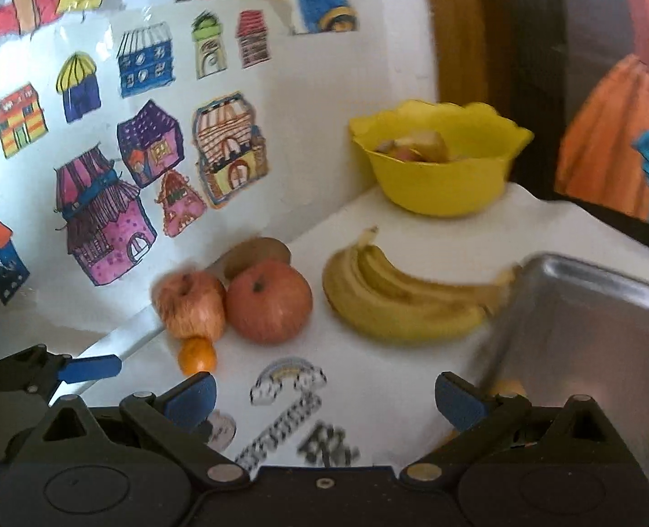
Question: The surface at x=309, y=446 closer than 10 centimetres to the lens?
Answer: nope

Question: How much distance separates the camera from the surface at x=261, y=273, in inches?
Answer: The depth is 10.7 inches.

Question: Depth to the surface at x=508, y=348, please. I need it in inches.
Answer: Its depth is about 9.1 inches.

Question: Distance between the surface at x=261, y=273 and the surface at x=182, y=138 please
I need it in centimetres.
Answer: Somewhere around 14.6 centimetres.

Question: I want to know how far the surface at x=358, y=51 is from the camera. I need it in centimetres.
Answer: I'd estimate 40.2 centimetres.

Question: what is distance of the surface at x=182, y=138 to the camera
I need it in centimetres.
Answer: Looks like 27.6 centimetres.

